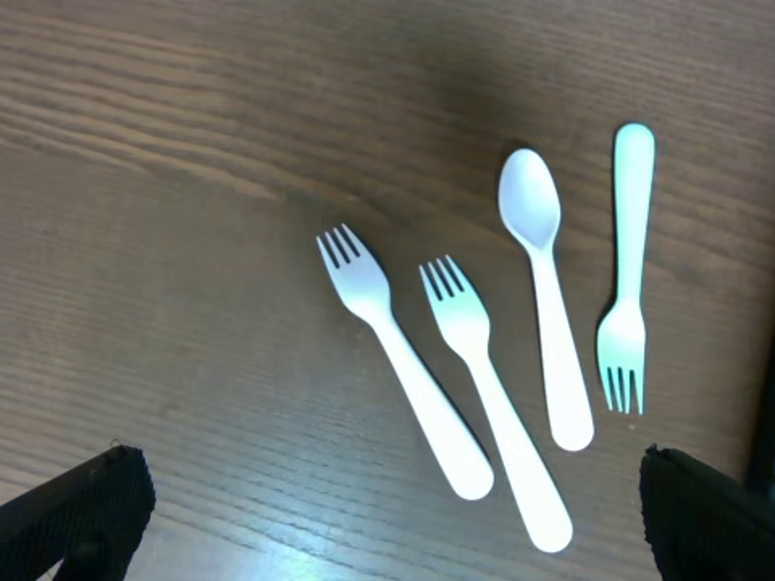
Operator: Is the gripper currently to the right of the white fork @ (620,331), so that it must move left? (Y/N)
Robot: N
Operator: Find the depth of the white fork @ (620,331). Measure in cm. Leave out the unit.
Robot: 27.9
Operator: if the hand moves 16 centimeters straight ahead, does it still fall short of the white spoon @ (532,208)
(Y/N)
Robot: Y
